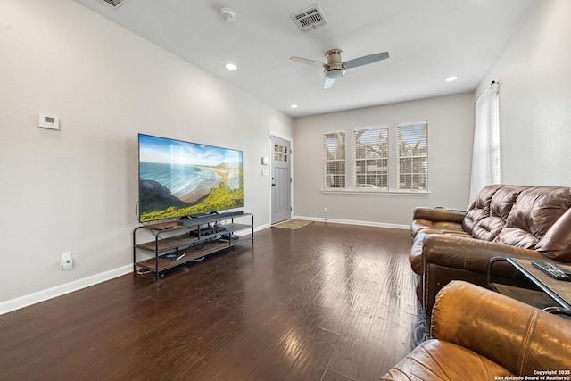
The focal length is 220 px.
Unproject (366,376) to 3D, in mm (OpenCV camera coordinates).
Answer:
(434, 1002, 1206)

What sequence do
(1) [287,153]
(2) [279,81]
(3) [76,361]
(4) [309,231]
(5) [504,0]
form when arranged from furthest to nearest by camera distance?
(1) [287,153]
(4) [309,231]
(2) [279,81]
(5) [504,0]
(3) [76,361]

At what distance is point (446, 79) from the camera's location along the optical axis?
12.7 feet

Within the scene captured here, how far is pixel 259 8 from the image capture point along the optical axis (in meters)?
2.25

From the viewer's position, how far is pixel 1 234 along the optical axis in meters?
1.81

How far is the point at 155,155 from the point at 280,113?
3.65m

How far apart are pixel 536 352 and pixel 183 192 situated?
309cm

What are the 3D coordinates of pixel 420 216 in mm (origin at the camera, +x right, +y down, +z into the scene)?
(1946, 373, 3232)

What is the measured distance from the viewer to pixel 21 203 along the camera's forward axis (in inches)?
74.9

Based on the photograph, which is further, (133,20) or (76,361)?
(133,20)

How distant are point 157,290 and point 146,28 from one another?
2.88 meters

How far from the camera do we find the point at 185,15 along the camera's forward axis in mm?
2359

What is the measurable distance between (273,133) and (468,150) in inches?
160

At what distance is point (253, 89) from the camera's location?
430 cm

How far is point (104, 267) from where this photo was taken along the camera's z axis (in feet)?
7.92

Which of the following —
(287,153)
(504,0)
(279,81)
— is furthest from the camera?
(287,153)

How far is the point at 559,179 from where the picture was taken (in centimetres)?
193

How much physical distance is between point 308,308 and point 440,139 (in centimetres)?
463

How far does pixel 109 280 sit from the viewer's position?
2.41 meters

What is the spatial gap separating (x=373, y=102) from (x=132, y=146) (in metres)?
4.65

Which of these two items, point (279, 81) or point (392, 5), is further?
point (279, 81)

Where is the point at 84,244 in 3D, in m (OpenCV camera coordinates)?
(-2.03, 0.55, 2.27)
